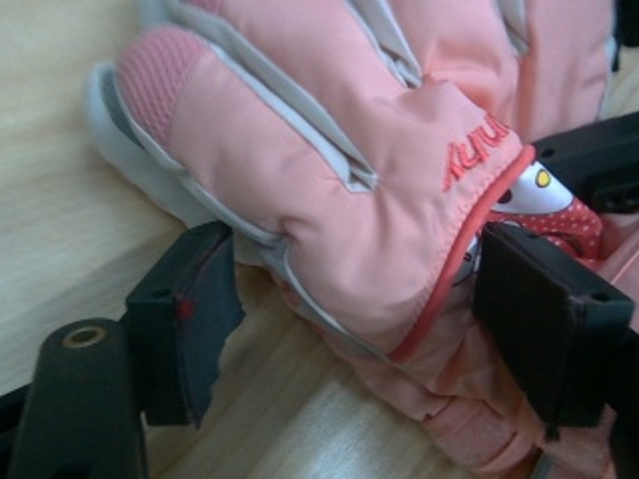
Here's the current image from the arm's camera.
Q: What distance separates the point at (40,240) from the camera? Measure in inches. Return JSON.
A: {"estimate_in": 4}
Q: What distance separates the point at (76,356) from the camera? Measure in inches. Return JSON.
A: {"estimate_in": 2}
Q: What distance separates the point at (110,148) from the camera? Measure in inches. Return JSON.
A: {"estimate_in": 4}
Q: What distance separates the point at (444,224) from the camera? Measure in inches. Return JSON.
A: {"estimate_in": 4}
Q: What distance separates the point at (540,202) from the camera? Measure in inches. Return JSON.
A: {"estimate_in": 4}
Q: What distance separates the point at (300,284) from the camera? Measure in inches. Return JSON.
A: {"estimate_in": 4}
